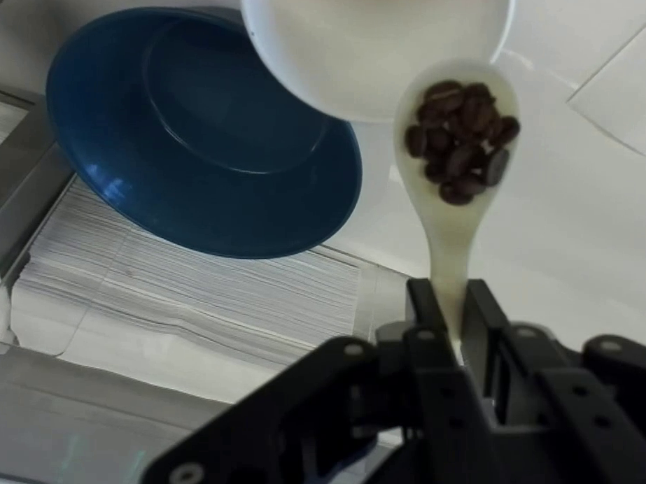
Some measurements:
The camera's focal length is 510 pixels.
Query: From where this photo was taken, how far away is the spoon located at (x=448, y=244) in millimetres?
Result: 162 millimetres
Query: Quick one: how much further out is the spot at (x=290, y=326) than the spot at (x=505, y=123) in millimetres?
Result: 229 millimetres
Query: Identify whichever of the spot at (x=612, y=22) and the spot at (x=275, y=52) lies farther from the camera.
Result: the spot at (x=612, y=22)
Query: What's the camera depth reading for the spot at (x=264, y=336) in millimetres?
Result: 374 millimetres
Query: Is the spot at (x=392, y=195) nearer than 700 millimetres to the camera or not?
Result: yes
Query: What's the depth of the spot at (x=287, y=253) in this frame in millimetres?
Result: 344 millimetres
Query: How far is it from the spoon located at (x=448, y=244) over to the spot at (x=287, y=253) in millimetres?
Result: 193 millimetres
